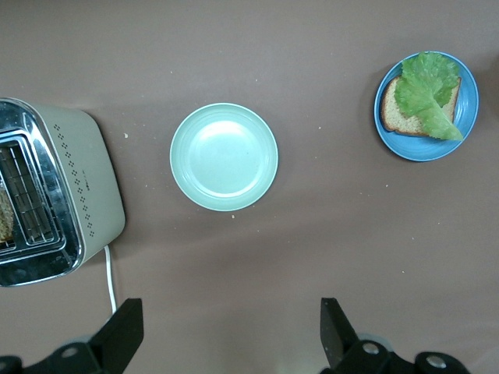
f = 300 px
Query: Ignoring the half of the frame that the toaster is in, which half remains to look at, left or right?
Result: right
Query: In the camera view, is neither 'the gripper is right of the toaster' nor 'the toaster is left of the gripper' false?
Result: yes
